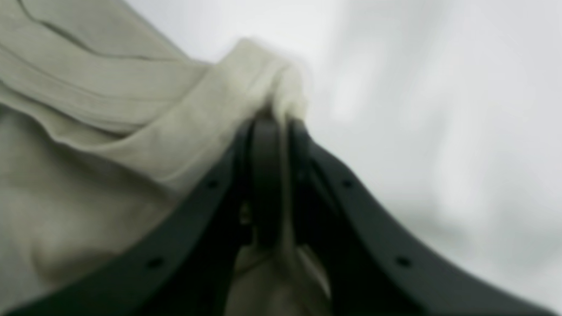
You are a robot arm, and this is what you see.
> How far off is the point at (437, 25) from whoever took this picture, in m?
0.140
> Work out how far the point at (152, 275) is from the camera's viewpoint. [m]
0.056
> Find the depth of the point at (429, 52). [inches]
5.5
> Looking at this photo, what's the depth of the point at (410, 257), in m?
0.060
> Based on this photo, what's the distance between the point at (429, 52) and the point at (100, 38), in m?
0.148
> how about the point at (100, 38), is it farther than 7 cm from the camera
yes
